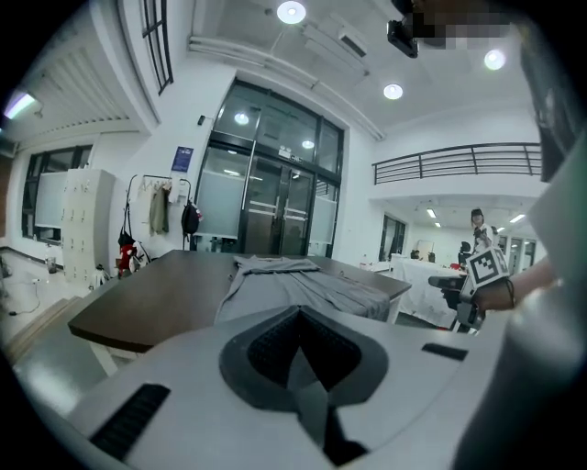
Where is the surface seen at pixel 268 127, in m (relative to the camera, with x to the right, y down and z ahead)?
(-0.648, -2.557, 2.702)

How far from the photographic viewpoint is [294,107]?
115.79 inches

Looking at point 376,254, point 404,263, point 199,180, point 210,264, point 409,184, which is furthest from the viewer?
point 376,254

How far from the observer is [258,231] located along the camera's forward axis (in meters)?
2.87

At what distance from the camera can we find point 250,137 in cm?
255.2

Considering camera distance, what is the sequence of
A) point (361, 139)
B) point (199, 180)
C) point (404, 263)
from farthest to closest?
point (361, 139) > point (199, 180) > point (404, 263)

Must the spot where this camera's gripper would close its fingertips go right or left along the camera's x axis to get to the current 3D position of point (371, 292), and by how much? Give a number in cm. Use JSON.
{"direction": "right", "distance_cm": 27.2}

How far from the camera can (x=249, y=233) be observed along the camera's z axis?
2793 millimetres

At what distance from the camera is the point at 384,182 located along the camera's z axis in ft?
12.07

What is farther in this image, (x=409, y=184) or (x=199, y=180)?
(x=409, y=184)

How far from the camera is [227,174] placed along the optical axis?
2449mm

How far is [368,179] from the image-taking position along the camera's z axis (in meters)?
4.01

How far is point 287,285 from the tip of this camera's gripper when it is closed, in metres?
0.38

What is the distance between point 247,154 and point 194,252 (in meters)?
2.61

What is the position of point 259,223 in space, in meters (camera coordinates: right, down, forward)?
(-0.780, -0.284, 2.858)

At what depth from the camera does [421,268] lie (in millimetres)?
1283

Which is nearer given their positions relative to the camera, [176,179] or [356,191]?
[176,179]

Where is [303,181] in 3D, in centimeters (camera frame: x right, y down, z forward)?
(16.9, -135.8, 324.2)

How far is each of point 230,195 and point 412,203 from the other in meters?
5.10

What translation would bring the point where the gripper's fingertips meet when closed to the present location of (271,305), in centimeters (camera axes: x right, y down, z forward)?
(-7.1, 11.9, 21.7)

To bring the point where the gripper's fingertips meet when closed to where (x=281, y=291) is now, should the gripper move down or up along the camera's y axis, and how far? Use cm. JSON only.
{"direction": "down", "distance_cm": 11.7}

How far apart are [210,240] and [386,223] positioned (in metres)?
6.16

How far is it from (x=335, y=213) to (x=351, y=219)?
0.51m

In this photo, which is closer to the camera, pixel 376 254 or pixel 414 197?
pixel 414 197

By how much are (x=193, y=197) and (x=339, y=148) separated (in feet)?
13.51

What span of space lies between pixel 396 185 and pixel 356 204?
1.32m

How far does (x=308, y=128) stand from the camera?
3.23 metres
